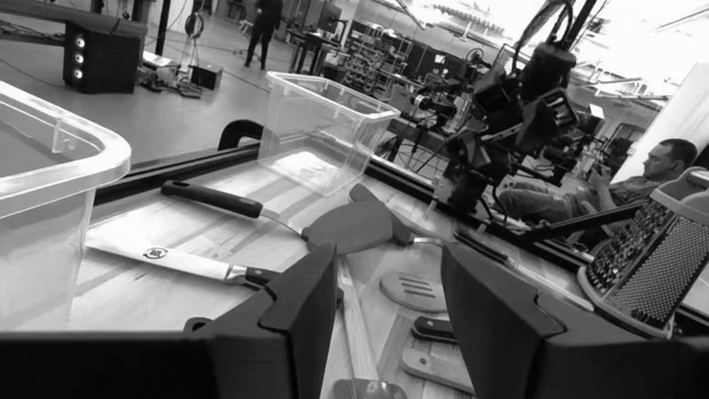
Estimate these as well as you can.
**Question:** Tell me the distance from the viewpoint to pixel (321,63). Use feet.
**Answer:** ~13.7 ft.

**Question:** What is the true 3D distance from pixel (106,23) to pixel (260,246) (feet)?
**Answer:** ~11.8 ft.

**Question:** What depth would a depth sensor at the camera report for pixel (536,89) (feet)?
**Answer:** ~1.8 ft.

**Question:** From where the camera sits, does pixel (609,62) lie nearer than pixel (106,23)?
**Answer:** No.

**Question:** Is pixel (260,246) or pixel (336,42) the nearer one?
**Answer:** Pixel (260,246).

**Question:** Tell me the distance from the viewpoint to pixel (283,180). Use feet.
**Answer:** ~2.0 ft.

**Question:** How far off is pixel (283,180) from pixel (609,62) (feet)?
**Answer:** ~17.2 ft.

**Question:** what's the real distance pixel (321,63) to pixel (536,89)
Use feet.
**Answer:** ~13.0 ft.

